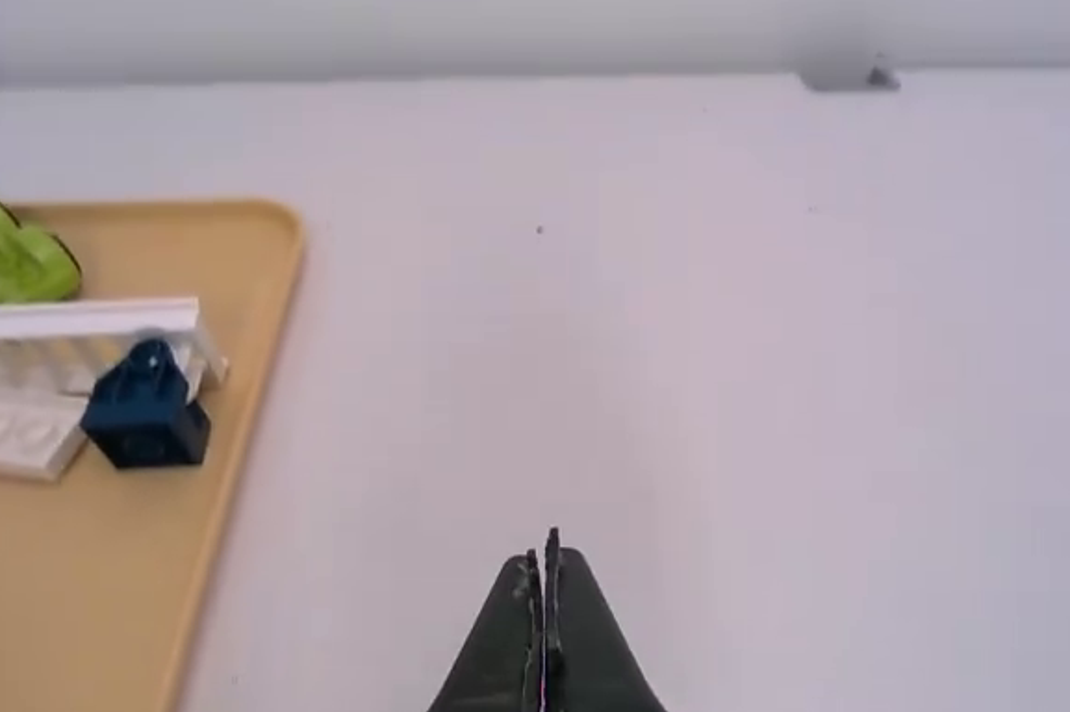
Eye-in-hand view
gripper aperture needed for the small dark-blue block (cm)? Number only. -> 3.5
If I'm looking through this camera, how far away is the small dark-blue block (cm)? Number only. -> 25.0
